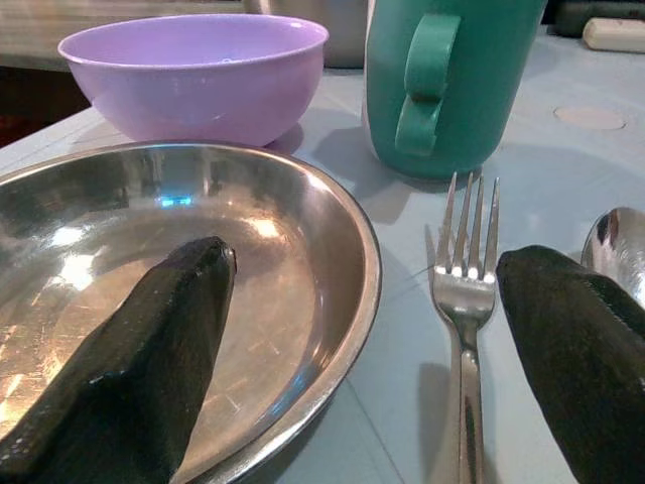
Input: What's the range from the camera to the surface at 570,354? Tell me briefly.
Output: Maybe 7.0 cm.
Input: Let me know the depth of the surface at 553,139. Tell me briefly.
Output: Maybe 27.2 cm.
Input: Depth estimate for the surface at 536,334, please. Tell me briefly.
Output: 8.1 cm.
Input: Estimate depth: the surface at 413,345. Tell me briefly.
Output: 13.7 cm from the camera.
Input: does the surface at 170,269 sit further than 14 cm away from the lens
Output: no
